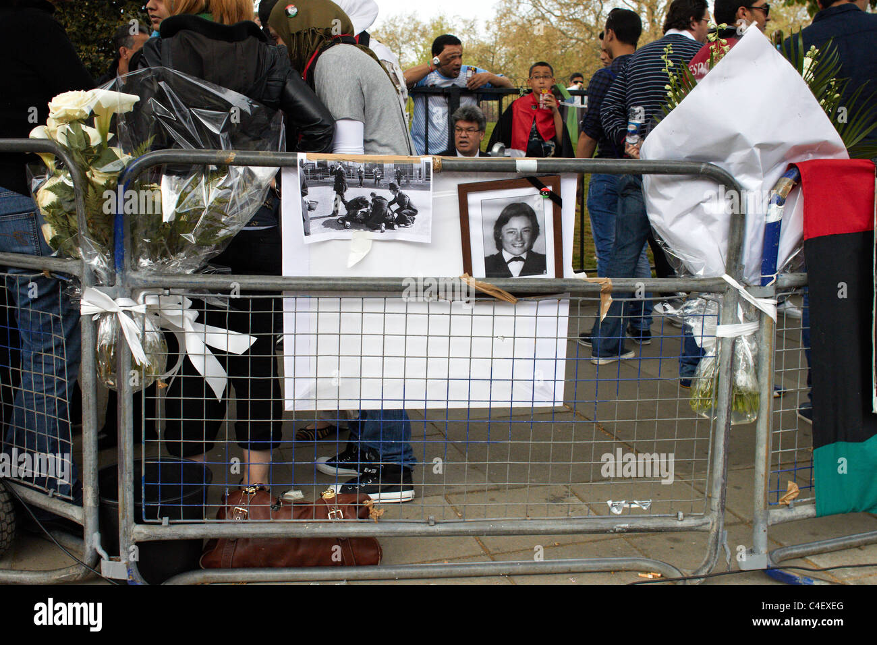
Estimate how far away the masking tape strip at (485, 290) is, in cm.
278.5
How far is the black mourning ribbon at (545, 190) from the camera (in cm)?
284.2
